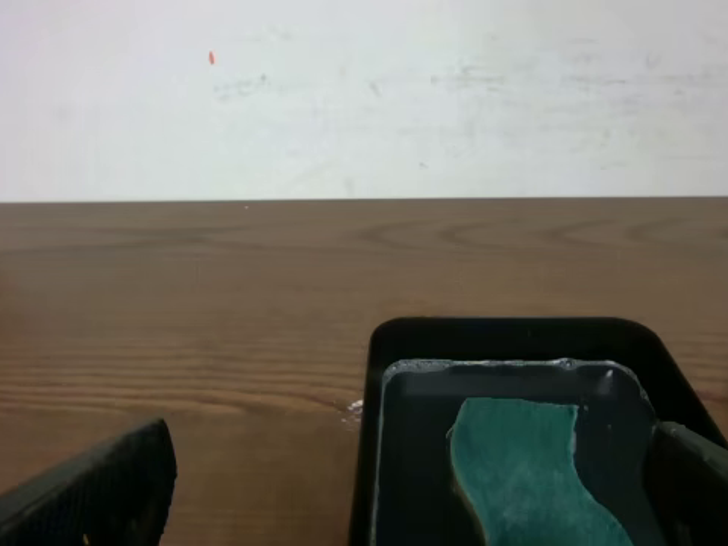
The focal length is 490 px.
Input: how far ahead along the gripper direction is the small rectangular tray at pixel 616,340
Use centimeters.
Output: around 21.2 centimeters
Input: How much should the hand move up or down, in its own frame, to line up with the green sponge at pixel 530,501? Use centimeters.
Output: down 12.9 centimeters
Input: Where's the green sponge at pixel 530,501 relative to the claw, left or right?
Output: right
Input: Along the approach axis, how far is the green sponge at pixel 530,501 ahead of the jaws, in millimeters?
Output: around 92 millimeters
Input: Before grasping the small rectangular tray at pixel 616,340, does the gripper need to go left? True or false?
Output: false
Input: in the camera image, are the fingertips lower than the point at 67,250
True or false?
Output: true
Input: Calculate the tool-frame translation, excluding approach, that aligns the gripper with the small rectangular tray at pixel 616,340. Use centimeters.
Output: right 14.1 centimeters, then down 11.7 centimeters
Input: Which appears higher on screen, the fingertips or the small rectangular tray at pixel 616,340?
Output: the small rectangular tray at pixel 616,340
